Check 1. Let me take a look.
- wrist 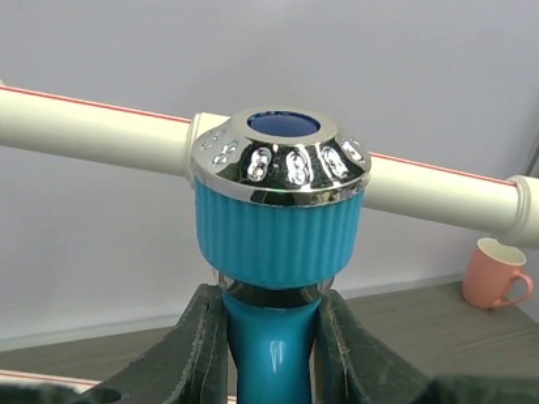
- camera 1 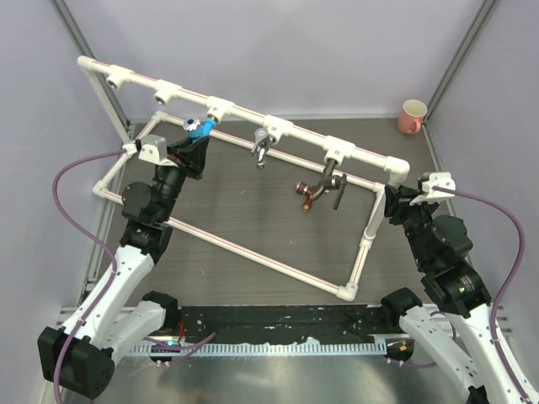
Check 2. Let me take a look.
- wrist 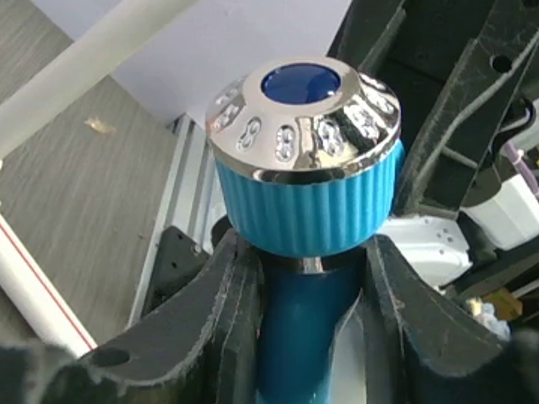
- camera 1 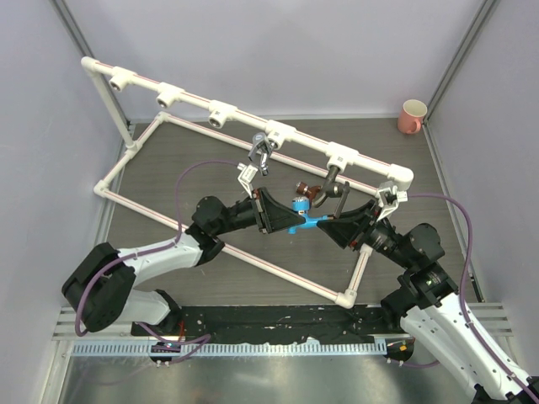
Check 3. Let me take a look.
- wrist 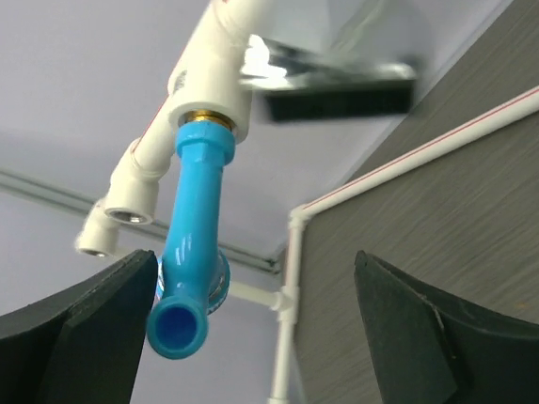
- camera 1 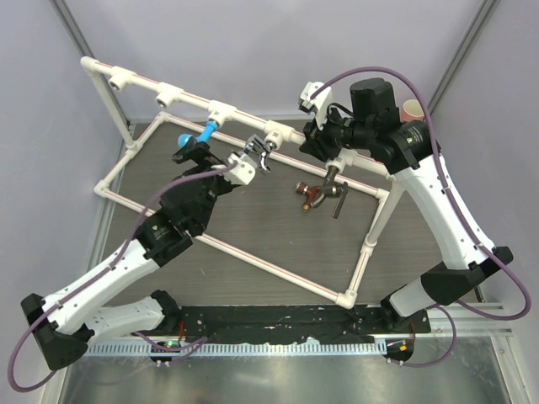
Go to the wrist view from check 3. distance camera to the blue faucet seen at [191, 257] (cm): 13.9
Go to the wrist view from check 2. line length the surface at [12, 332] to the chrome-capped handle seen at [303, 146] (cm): 35.6
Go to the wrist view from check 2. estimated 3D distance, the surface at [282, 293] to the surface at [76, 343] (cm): 31.8
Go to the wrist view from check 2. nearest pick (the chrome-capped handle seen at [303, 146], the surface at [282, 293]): chrome-capped handle seen at [303, 146]
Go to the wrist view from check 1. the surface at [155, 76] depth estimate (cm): 56.3
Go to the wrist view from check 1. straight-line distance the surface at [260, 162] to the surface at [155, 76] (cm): 49.3
